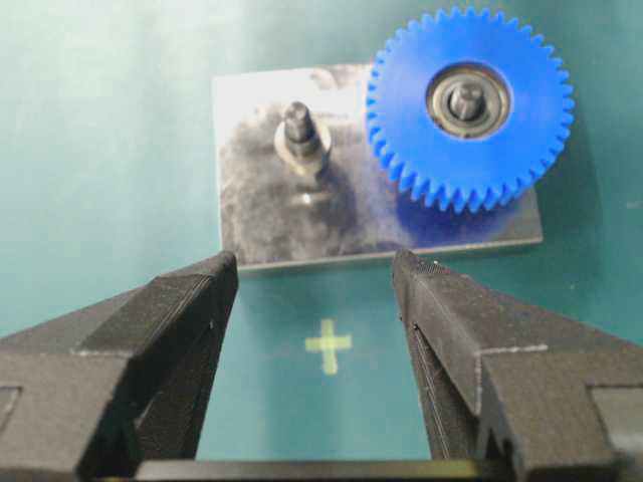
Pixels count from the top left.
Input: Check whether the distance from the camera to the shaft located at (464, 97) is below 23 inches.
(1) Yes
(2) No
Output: (1) Yes
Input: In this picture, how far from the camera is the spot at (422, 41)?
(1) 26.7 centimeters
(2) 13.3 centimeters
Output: (1) 26.7 centimeters
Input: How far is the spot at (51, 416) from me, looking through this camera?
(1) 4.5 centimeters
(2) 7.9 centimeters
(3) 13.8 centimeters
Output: (2) 7.9 centimeters
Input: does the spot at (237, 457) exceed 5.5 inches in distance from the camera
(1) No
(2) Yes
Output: (2) Yes
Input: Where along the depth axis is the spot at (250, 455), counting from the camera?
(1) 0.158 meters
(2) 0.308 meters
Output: (2) 0.308 meters
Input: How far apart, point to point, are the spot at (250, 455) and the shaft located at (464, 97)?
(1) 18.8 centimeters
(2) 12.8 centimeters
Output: (1) 18.8 centimeters
